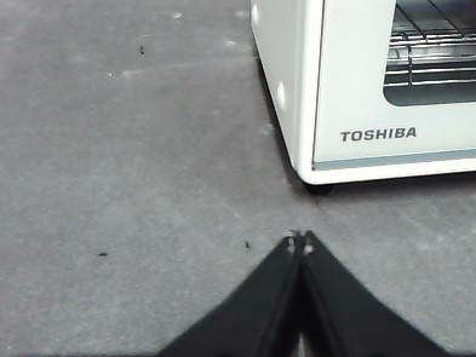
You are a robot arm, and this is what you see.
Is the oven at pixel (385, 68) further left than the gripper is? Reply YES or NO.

NO.

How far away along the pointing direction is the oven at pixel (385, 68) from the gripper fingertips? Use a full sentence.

The fingertips would draw level with the oven at pixel (385, 68) after a forward move of 15 cm.

